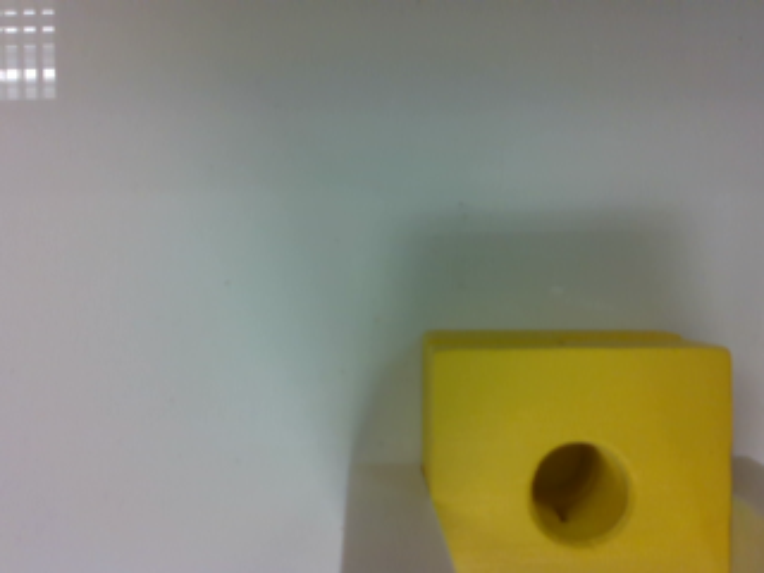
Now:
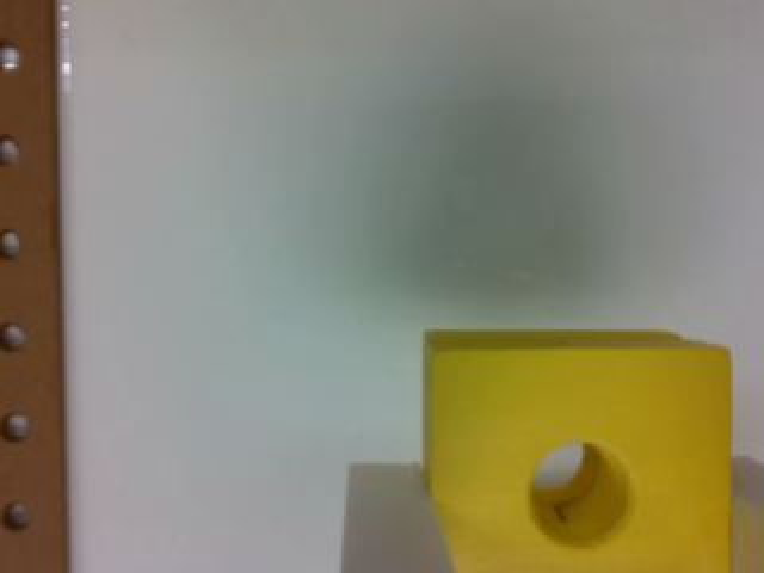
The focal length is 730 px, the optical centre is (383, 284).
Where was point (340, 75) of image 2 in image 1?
[303, 44]
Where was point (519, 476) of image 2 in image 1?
moved
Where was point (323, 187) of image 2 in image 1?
[282, 196]
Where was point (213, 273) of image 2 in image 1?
[134, 313]
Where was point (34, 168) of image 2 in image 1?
out of view
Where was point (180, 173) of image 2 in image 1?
[88, 178]
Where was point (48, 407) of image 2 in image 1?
out of view
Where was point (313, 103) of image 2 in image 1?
[268, 83]
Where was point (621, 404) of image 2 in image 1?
moved
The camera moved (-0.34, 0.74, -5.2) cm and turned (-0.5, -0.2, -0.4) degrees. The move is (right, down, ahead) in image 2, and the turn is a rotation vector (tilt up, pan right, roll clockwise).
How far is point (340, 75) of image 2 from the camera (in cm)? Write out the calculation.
Match in image 1: (303, 44)
Lens distortion: small
Without the rotation = (303, 44) rotated by (0.5, 0.2, 0.4) degrees = (307, 36)
Shift in y = 36 - 75 = -39 px
Pixels from centre = 36 - 284 = -248 px
Depth = (focal length * move down - pixels from centre * move ahead) / shift = (730 * 0.74 - (-248) * (-5.2)) / (-39) = (540.2 - 1289.6) / (-39) = -749.4 / (-39) = 19.2 cm
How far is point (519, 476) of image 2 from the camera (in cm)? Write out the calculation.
Match in image 1: it moved, so can't triangulate
Depth ≈ 11.7 cm
